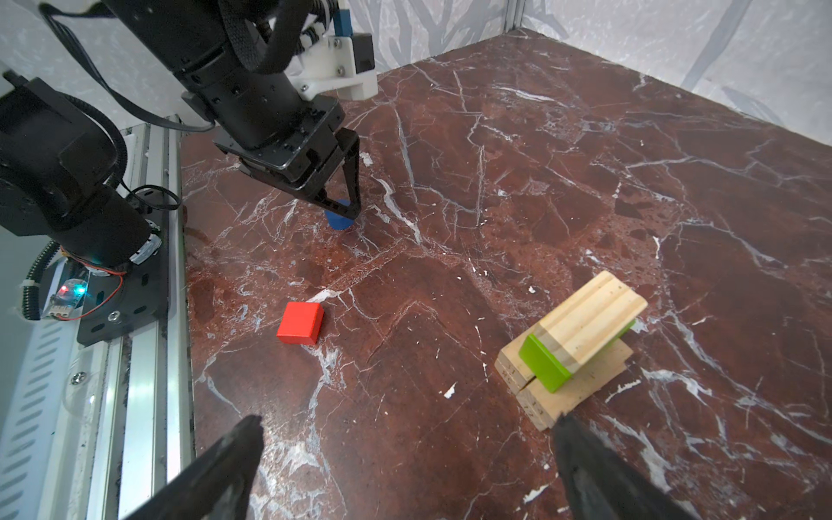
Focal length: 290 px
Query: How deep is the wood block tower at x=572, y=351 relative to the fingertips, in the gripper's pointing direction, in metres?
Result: 0.058 metres
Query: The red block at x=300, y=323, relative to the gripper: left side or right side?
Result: left
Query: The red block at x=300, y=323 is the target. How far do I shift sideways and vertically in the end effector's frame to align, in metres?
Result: 0.085 metres to the left, then 0.066 metres down
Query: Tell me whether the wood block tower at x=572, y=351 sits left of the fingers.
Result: no
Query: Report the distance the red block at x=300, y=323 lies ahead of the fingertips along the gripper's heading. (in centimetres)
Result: 13.7 centimetres
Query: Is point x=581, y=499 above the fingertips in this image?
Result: no
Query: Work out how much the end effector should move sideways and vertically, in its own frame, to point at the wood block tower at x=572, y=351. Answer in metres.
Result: 0.092 metres to the right, then 0.024 metres down
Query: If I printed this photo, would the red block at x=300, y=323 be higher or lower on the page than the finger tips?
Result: higher
